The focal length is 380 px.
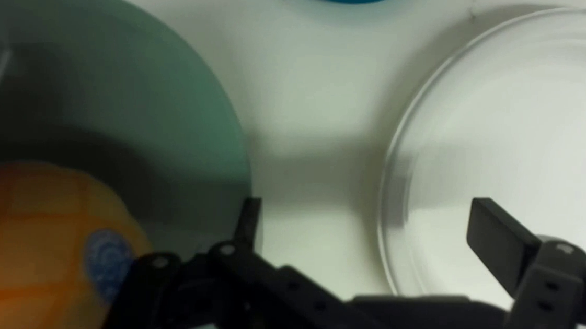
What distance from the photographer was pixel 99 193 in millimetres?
138

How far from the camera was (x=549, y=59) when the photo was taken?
0.179m

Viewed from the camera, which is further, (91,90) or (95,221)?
(91,90)

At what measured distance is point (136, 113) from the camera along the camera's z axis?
16.3cm

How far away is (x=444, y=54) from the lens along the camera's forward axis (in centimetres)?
17.9

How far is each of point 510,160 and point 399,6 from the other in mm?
92

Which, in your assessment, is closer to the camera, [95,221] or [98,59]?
[95,221]

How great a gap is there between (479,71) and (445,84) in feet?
0.061

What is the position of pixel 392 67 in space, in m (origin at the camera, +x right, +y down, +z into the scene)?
(0.046, -0.045, 0.177)

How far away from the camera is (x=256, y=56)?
0.169 metres

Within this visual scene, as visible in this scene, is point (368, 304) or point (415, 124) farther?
point (415, 124)

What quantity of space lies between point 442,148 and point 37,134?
18.0 centimetres

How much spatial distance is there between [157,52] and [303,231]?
0.102m

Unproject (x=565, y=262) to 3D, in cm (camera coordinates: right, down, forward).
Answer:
(7.6, 2.8, 10.9)

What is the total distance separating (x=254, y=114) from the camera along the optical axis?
0.566ft

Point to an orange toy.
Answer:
(21, 245)

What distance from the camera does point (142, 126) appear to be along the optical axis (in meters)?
0.164

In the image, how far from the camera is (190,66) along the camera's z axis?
0.160m
